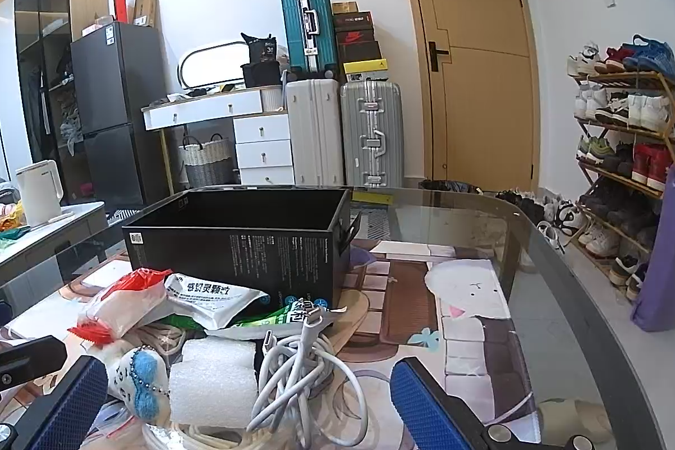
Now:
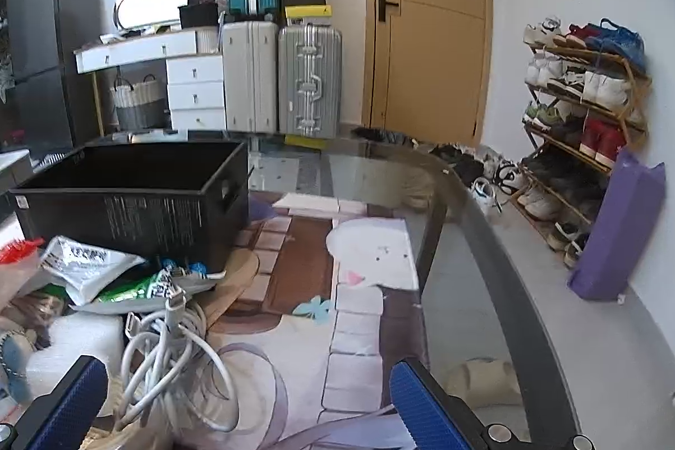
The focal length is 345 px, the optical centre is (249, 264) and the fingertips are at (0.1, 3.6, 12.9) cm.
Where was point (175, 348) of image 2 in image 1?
[307, 368]
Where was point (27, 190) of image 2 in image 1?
[139, 227]
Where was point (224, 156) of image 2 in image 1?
[336, 201]
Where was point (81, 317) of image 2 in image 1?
[215, 341]
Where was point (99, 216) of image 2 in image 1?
[220, 253]
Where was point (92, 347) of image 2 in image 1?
[233, 368]
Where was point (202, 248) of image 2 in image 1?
[326, 284]
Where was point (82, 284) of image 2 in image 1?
[213, 311]
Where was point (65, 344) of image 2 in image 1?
[205, 360]
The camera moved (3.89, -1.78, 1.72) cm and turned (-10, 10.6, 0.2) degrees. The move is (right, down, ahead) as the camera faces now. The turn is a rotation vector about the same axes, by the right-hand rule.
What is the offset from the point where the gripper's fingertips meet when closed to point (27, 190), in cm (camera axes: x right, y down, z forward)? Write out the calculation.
In image 1: (139, 227)
Lens distortion: too large to triangulate
Estimated depth ≈ 23.2 cm
Right of the camera ≈ -18.0 cm
Down from the camera ≈ -6.0 cm
From the fingertips = (right, down, depth) - fingertips = (-18.0, -6.0, 23.2) - (0.1, 3.6, 12.9) = (-18.1, -9.6, 10.3) cm
If I closed now, would that point be between the fingertips? no
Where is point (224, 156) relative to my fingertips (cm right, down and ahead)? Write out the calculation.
In image 1: (336, 201)
Lens distortion: too large to triangulate
Estimated depth ≈ 29.9 cm
Right of the camera ≈ -2.3 cm
Down from the camera ≈ -9.7 cm
From the fingertips = (right, down, depth) - fingertips = (-2.3, -9.7, 29.9) - (0.1, 3.6, 12.9) = (-2.4, -13.3, 17.0) cm
If I closed now, would that point be between the fingertips? no
